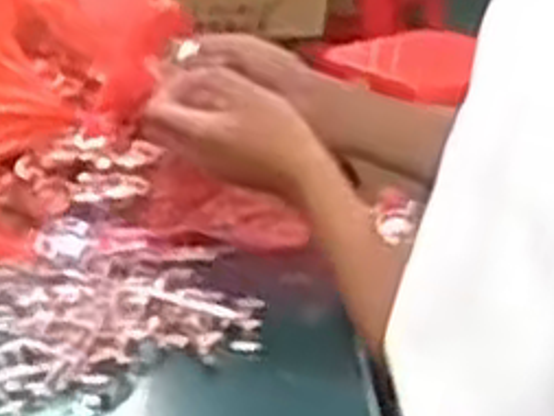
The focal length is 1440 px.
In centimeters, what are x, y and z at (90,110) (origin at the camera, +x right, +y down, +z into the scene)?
(-13.9, -7.4, 108.4)

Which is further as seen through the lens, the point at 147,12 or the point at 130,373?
the point at 147,12

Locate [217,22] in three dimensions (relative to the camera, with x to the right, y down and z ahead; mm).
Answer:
(-59, -181, 1434)

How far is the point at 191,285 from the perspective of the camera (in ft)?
3.037

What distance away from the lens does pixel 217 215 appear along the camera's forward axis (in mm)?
991

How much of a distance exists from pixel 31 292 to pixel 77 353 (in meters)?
0.079

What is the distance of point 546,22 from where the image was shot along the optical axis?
0.807 metres

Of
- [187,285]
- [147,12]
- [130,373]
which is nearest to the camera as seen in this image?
[130,373]

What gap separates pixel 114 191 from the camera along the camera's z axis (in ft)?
3.397

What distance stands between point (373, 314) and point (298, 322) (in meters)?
0.113

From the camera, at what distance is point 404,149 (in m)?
1.164

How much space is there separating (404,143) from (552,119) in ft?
1.161

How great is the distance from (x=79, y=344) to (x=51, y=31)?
397 mm

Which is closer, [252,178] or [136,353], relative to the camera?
[136,353]

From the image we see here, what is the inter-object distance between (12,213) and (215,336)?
0.207 metres

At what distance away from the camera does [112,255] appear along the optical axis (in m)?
0.947

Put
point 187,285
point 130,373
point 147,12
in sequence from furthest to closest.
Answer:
point 147,12, point 187,285, point 130,373

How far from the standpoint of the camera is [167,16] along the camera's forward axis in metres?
1.144

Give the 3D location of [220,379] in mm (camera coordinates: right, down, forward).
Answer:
(-31, 95, 796)

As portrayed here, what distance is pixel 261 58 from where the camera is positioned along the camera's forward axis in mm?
1049

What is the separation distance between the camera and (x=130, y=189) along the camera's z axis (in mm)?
1043
